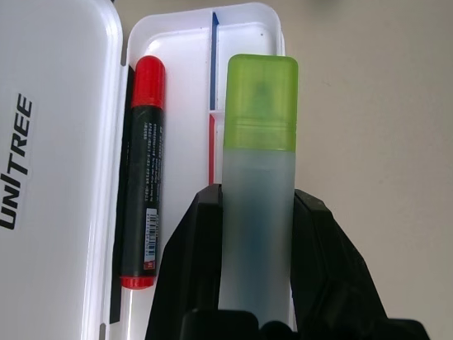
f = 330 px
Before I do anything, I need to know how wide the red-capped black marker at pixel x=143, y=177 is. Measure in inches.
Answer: Around 0.6 in across.
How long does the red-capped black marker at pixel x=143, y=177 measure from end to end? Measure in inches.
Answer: I make the red-capped black marker at pixel x=143, y=177 about 4.9 in.
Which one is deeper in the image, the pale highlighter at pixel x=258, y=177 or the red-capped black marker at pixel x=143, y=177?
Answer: My answer is the red-capped black marker.
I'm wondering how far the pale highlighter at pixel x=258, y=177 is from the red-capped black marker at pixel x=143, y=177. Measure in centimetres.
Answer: It's about 7.7 cm.
